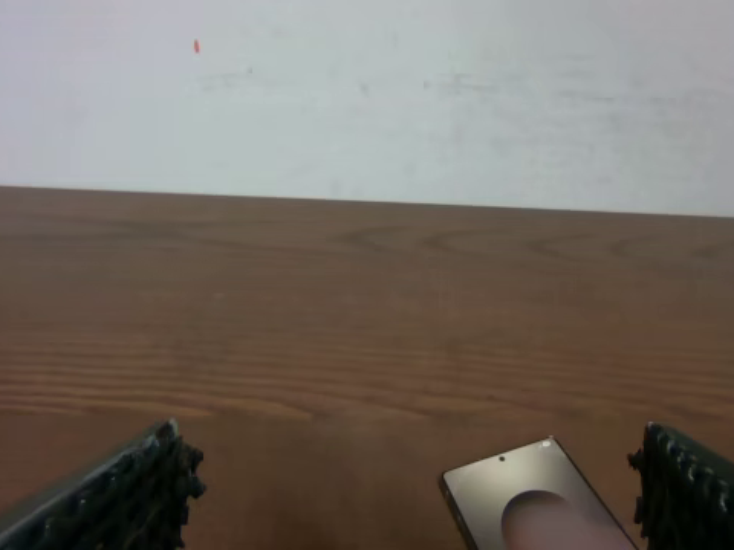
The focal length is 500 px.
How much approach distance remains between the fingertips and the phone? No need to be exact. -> approximately 0.11 m
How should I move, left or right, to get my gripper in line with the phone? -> right
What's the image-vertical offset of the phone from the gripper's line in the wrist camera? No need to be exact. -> down by 0.15 m
